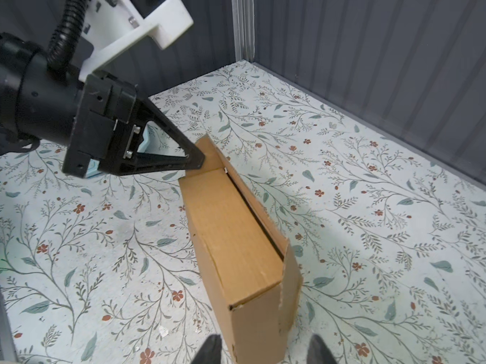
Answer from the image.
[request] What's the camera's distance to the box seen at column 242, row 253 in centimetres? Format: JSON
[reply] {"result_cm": 18.7}
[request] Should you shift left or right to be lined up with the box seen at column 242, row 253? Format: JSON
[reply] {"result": "left"}
